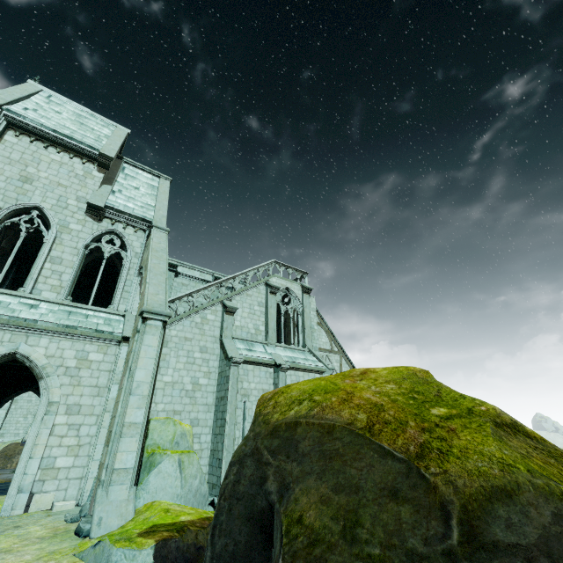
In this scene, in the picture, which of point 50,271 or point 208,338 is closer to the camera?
point 50,271

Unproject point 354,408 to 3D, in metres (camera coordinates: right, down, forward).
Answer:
(1.06, 1.83, 4.06)

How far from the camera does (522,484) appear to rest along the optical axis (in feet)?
7.90

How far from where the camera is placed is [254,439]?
429cm

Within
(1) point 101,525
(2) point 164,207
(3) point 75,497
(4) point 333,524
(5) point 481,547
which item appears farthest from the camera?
(2) point 164,207

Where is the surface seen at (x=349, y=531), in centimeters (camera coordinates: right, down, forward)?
(64, 235, 265)

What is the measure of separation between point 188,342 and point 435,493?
1451cm

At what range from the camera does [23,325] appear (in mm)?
10453

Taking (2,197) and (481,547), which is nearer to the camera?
(481,547)

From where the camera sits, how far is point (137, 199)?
16812mm

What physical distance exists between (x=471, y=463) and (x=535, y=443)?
1166 mm

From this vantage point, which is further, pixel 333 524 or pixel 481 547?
pixel 333 524

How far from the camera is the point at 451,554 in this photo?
215 cm

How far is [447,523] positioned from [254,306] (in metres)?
17.0

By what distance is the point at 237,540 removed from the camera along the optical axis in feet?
11.9

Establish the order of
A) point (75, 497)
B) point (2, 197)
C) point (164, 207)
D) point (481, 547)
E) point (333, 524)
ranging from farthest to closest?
point (164, 207) > point (2, 197) > point (75, 497) > point (333, 524) > point (481, 547)

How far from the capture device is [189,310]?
53.2ft

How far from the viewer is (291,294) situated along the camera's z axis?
2147 centimetres

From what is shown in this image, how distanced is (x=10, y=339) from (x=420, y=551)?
1356 cm

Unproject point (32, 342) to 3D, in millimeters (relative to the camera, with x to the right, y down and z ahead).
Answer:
(-9351, 2292, 10555)

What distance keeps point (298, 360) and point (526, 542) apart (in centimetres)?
1627

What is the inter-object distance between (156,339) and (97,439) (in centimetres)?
485

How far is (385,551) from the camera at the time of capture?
94.4 inches
